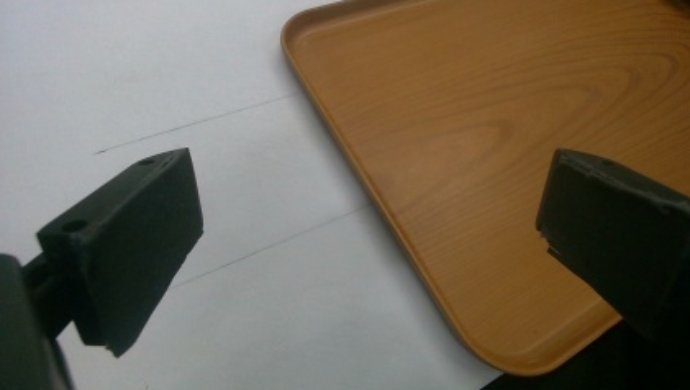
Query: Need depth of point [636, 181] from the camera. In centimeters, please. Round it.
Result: 7 cm
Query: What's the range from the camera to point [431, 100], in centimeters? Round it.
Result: 24 cm
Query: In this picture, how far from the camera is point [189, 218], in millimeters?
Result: 84 mm
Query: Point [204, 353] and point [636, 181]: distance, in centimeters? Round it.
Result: 16 cm
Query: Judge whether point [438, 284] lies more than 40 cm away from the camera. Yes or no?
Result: no
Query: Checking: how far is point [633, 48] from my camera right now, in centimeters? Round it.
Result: 29 cm
